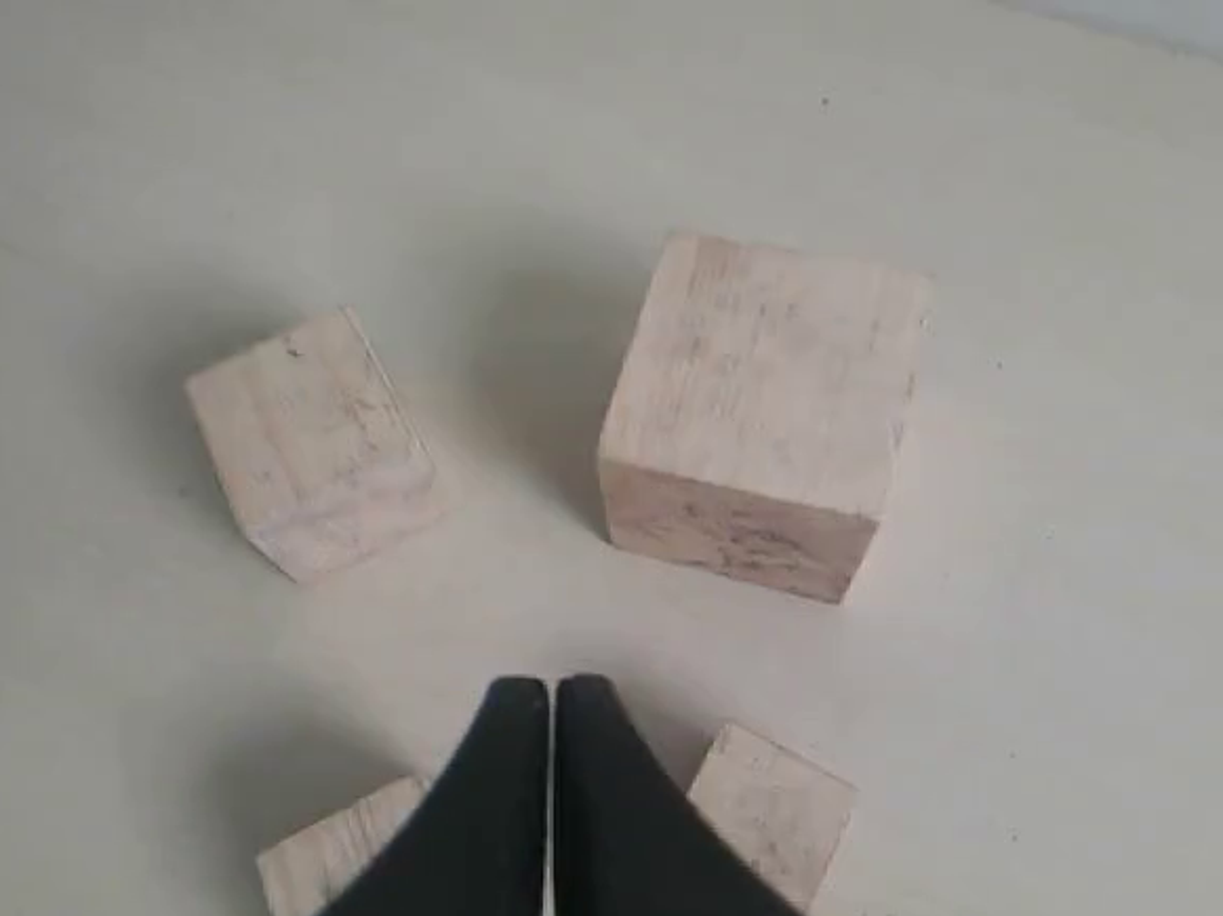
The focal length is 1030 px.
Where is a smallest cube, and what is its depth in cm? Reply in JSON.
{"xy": [779, 813], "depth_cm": 27.5}
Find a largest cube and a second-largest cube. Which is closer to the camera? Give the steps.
Largest cube: pixel (769, 409), depth ≈ 27.7 cm
Second-largest cube: pixel (314, 443), depth ≈ 30.6 cm
Comparison: 27.7 < 30.6
Closer: largest cube
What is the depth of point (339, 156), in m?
0.437
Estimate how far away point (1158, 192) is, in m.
0.379
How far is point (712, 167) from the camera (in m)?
0.410
